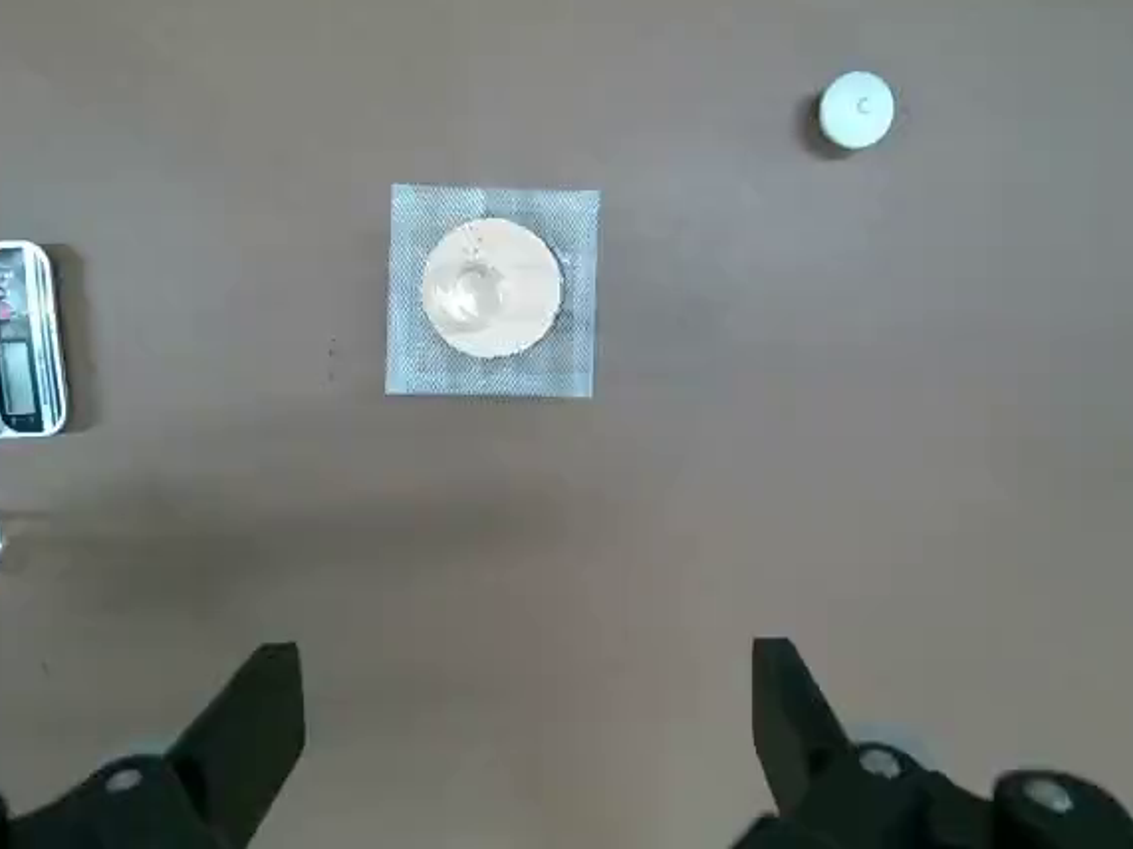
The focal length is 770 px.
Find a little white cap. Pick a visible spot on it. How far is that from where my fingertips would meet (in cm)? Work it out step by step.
Where the fingertips would meet: at (533, 645), depth: about 15.6 cm
Little white cap: at (858, 104), depth: about 53.8 cm
Ahead = object depth - fingertip depth = 53.8 - 15.6 = 38.2 cm
Right of the fingertips: about 20.7 cm
Down from the fingertips: about -24.6 cm
Straight-line distance = sqrt(ahead^2 + right^2 + down^2) = sqrt(38.2^2 + 20.7^2 + (-24.6)^2) = 49.9 cm
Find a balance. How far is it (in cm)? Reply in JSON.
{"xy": [2, 383], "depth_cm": 57.9}
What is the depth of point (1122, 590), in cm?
60.3
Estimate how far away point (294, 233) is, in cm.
58.8
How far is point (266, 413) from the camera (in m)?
0.602
